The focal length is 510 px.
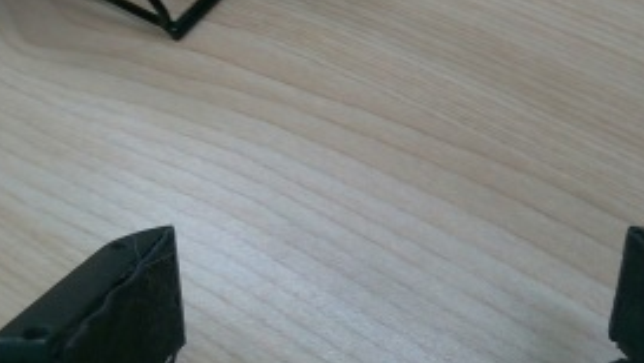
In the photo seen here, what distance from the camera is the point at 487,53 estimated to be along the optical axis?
15.6cm

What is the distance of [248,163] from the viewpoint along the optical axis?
14.7 cm

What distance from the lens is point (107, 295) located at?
69 millimetres

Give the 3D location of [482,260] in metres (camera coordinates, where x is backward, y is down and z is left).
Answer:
(-0.125, 0.020, -0.040)

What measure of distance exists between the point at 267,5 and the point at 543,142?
0.100 meters

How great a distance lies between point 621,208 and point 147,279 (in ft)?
0.375

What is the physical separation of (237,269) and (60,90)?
89 mm

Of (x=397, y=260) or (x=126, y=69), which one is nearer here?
(x=397, y=260)

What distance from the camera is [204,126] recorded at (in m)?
0.156

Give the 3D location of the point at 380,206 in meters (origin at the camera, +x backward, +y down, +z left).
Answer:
(-0.136, 0.007, -0.016)

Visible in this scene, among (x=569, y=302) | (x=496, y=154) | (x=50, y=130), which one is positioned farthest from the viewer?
(x=50, y=130)

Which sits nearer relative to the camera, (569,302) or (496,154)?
(569,302)

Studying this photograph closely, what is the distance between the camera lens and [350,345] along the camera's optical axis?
0.116 m

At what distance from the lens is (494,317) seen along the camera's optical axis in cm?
11.7

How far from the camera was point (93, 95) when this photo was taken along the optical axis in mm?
167

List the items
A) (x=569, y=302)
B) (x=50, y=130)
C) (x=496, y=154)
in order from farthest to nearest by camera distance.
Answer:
1. (x=50, y=130)
2. (x=496, y=154)
3. (x=569, y=302)

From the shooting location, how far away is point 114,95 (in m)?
0.166

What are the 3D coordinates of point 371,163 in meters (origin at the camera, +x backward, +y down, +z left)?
(-0.142, -0.005, -0.014)

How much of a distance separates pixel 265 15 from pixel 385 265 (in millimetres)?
96

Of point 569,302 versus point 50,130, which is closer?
point 569,302

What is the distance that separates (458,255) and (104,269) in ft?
0.273

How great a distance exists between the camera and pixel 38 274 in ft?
0.454

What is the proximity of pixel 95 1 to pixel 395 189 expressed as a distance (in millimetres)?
130
